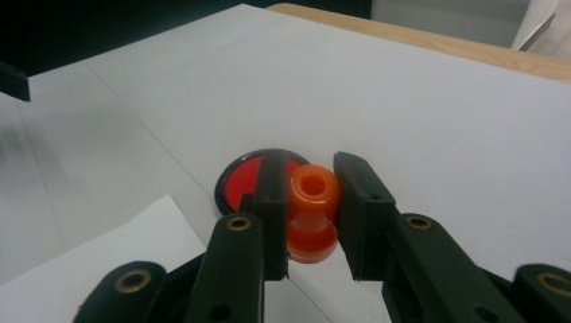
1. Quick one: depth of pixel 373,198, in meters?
0.076m.
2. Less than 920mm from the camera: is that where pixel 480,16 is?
No
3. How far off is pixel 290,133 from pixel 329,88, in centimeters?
My estimate is 8.2cm.
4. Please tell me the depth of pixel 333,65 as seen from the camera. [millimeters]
It's 335mm away.
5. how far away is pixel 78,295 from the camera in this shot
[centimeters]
I'd say 16.4cm.
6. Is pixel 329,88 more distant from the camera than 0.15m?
Yes
